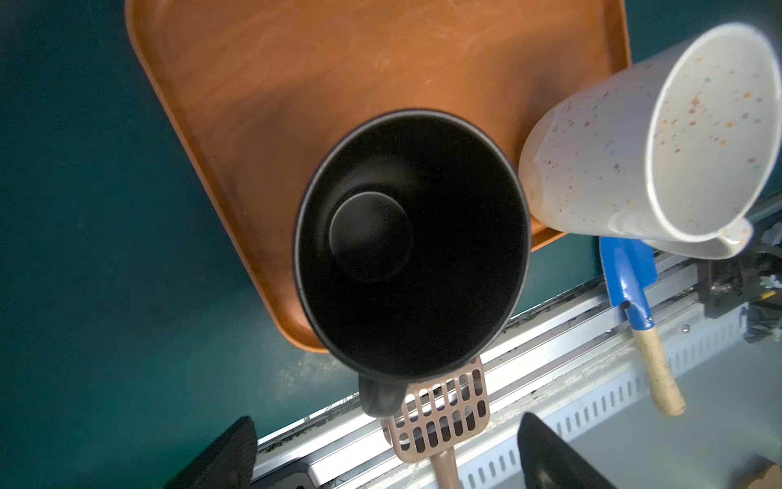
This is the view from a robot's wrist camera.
TCP to the black cup at (411, 245) along tool axis	11 cm.
